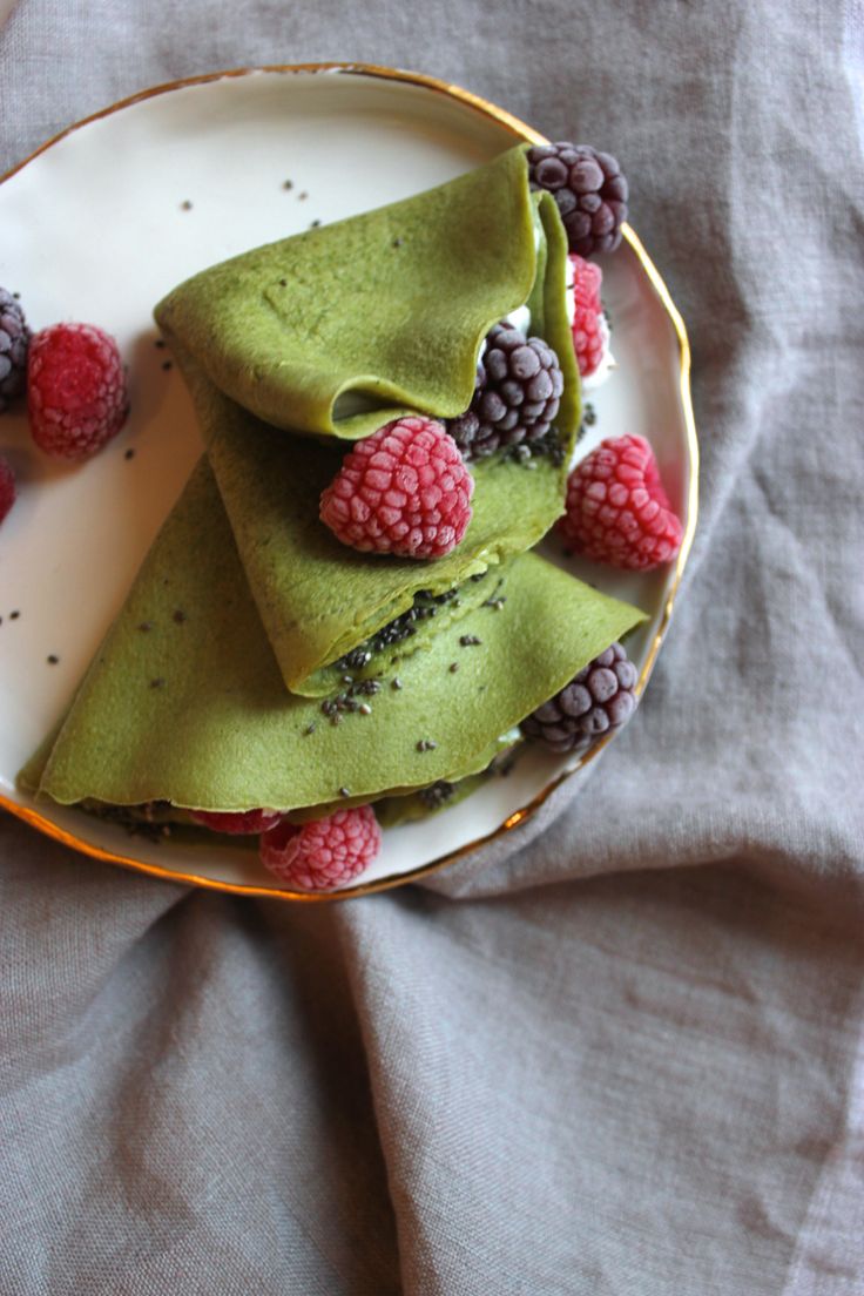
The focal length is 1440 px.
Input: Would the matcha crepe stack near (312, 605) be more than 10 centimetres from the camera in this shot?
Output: Yes.
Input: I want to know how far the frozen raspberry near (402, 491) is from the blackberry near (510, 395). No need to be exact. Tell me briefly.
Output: approx 3 centimetres
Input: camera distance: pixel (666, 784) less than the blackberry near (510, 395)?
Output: No.
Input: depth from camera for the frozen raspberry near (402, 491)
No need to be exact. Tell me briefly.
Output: Its depth is about 20 centimetres.
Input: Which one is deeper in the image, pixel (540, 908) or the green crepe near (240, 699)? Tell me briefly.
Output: The farther one is pixel (540, 908).
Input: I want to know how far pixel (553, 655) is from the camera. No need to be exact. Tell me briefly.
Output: Somewhere near 23 centimetres.
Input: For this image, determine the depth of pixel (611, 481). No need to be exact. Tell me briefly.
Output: About 24 centimetres from the camera.
